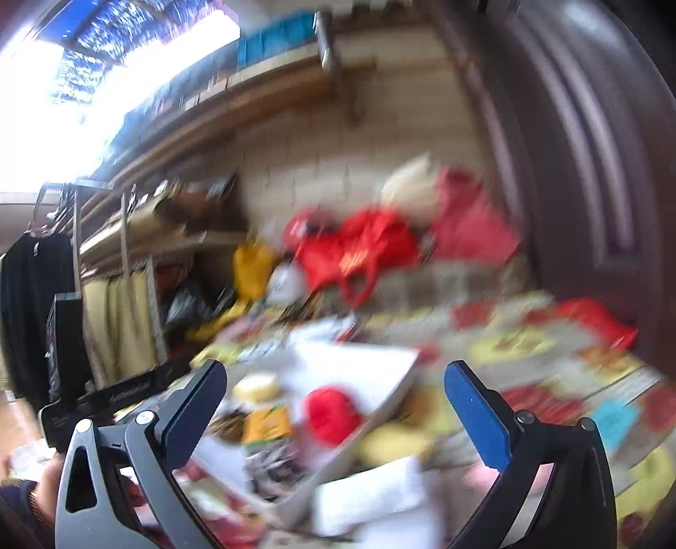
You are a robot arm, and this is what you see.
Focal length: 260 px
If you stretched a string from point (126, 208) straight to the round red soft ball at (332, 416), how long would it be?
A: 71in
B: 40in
B
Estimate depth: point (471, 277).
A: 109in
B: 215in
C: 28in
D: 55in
C
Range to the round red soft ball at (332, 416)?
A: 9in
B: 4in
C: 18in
A
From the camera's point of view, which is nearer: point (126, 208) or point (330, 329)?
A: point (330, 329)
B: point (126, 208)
A
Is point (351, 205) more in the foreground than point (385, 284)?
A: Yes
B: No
B
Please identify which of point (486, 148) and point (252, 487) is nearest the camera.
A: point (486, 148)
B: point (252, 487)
B
